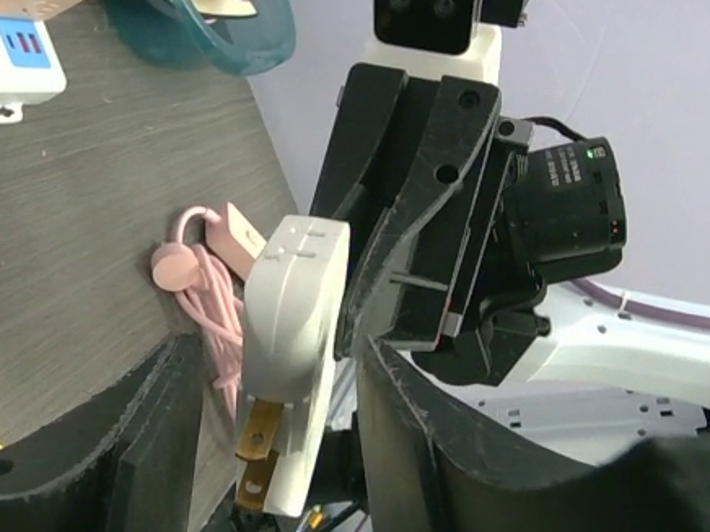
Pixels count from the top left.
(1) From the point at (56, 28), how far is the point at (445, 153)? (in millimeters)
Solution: They're about 364 millimeters apart.
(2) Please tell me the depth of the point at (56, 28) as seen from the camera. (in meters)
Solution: The depth is 0.452 meters.
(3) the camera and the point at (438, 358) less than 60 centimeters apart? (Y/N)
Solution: Y
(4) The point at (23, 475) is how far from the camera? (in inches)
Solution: Estimated at 2.4 inches.
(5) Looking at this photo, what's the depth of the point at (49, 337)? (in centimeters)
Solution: Its depth is about 37.3 centimeters.
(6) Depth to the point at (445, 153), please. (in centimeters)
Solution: It's roughly 22.7 centimeters from the lens.
